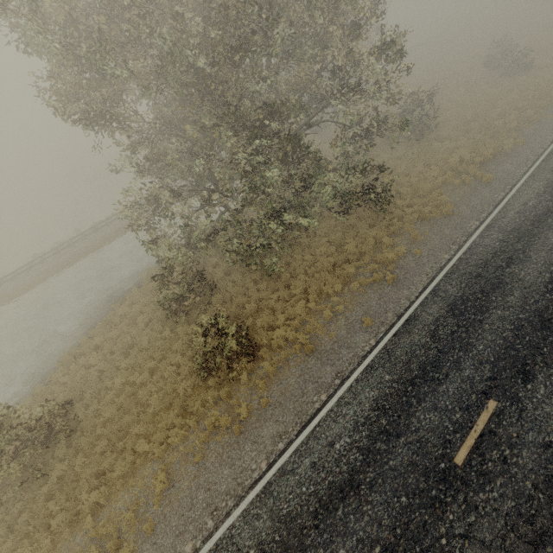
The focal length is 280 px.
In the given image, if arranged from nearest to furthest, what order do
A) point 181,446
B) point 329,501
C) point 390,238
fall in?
point 329,501, point 181,446, point 390,238

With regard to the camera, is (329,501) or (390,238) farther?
(390,238)

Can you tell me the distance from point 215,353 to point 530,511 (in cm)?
986

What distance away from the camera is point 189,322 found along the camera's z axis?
15.6 metres

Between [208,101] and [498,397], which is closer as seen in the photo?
[498,397]

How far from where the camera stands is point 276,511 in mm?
7969

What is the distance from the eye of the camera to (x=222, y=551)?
7707 millimetres

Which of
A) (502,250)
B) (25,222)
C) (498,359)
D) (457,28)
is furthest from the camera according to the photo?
(457,28)

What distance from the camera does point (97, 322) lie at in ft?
60.7

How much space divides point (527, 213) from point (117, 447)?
2126 cm

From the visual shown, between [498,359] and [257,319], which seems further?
[257,319]

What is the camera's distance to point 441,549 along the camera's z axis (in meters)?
6.46

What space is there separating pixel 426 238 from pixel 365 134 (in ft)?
22.2

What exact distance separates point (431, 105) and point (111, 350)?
28.8m

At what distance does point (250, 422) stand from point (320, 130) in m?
29.4

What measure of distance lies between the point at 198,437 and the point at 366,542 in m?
6.34

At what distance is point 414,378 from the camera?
371 inches

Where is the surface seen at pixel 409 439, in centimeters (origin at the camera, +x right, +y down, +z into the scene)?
(395, 482, 819)

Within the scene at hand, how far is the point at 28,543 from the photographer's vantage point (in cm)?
952

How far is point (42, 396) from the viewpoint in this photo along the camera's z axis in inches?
563
